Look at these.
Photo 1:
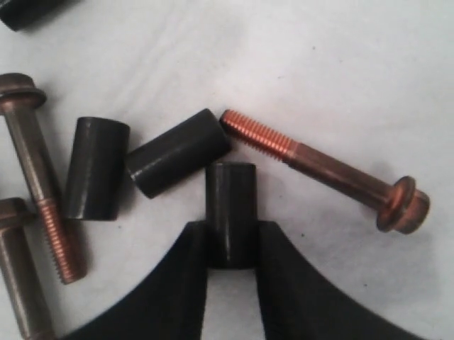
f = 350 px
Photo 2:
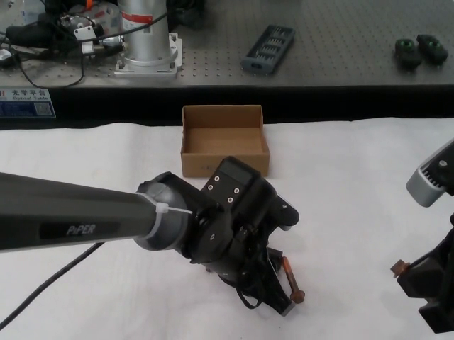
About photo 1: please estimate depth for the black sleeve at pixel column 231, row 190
10.8 cm
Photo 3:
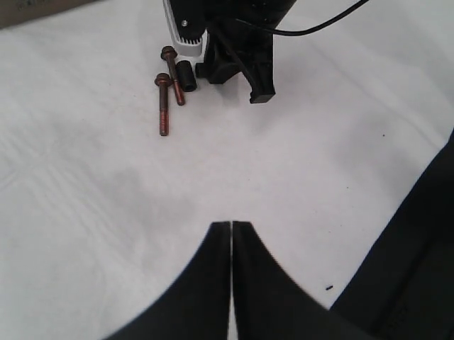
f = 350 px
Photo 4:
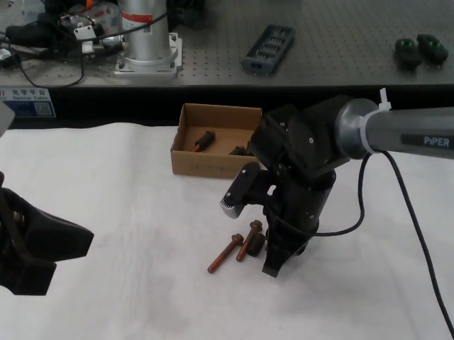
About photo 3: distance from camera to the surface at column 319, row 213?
38.0 cm
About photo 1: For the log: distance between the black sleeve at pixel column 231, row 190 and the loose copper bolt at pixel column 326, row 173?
3.0 cm
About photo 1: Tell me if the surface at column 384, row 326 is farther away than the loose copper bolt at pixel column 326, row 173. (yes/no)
no
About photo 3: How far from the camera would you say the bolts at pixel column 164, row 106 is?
38.0 cm
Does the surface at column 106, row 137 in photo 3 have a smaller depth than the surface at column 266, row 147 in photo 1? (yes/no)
no
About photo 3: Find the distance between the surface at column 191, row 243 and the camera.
33.6 cm
